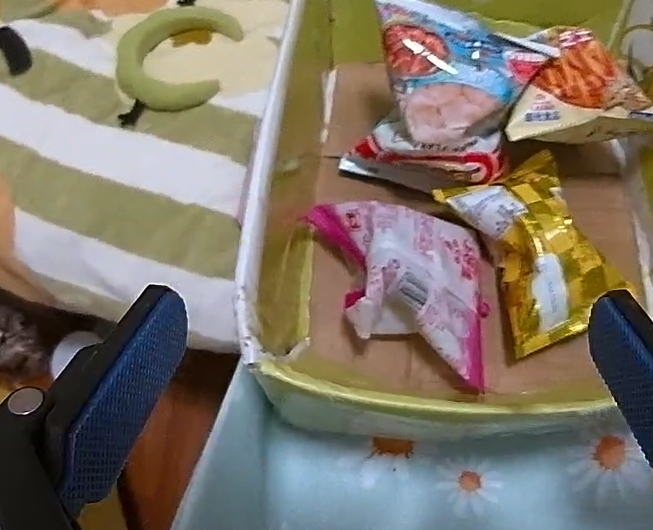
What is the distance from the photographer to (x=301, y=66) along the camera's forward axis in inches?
10.17

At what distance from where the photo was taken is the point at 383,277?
252 millimetres

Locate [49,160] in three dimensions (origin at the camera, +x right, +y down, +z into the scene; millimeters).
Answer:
(-344, -111, 579)

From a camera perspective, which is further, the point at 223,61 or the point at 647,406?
the point at 223,61

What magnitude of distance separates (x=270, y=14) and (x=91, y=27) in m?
0.271

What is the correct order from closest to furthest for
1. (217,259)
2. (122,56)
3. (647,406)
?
(647,406)
(217,259)
(122,56)

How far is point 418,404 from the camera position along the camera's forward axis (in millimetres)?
167

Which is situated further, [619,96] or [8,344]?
[8,344]

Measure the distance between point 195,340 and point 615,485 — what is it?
1.465 feet

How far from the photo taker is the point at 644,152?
1.043 feet

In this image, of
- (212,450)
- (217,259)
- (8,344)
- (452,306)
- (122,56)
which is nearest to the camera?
(212,450)

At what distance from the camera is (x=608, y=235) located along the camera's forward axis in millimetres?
325

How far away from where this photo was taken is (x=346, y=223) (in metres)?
0.287

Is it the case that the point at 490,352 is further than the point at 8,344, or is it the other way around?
the point at 8,344

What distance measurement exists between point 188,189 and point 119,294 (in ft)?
0.477

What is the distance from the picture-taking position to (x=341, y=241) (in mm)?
295

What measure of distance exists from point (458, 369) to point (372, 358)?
50 millimetres

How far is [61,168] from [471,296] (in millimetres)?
514

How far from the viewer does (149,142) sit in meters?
0.591

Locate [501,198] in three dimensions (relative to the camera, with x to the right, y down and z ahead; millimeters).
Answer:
(99, -36, 286)

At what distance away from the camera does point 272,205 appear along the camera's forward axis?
0.674ft

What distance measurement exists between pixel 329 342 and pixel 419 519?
0.112m

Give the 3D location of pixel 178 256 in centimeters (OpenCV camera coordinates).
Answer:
(-15.9, -0.5, 55.5)
